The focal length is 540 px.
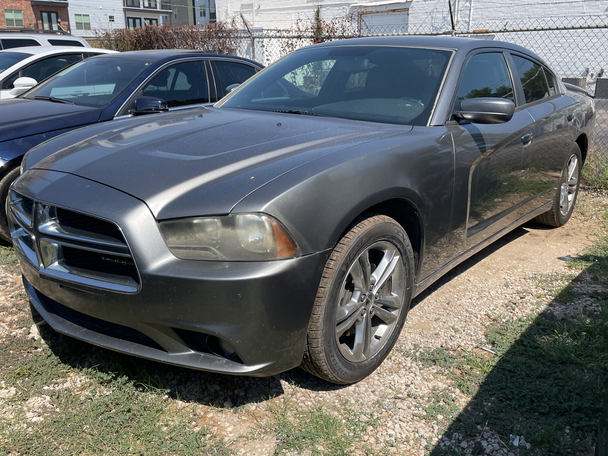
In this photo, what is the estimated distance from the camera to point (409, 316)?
3407mm

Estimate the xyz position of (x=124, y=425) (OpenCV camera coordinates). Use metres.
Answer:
(-0.78, 0.86, 2.37)

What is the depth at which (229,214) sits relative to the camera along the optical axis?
2090mm

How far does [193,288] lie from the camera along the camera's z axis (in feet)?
6.83

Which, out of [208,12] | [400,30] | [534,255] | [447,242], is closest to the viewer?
[447,242]

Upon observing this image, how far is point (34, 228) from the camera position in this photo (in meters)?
2.46

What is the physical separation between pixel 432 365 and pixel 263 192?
56.1 inches

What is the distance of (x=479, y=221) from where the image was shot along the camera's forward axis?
135 inches

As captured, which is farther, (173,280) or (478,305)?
(478,305)

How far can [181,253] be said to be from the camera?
84.0 inches

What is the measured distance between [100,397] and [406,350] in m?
1.61

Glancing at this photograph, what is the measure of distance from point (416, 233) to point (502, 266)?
1.67 m

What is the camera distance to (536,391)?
2.62 m

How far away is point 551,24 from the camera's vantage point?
65.8 feet

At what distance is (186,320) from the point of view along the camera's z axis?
214 cm

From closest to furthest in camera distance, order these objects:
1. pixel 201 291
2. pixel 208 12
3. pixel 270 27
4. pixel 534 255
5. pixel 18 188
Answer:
pixel 201 291 → pixel 18 188 → pixel 534 255 → pixel 270 27 → pixel 208 12

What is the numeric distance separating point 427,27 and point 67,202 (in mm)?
23859

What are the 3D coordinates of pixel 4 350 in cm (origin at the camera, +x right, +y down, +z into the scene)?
(-162, 66, 296)

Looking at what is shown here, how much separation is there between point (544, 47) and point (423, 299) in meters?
18.7

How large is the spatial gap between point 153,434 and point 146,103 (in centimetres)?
304

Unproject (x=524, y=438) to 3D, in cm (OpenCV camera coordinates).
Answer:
(96, 92, 233)

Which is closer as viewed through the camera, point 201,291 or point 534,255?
point 201,291

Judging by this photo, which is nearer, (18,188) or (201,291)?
(201,291)
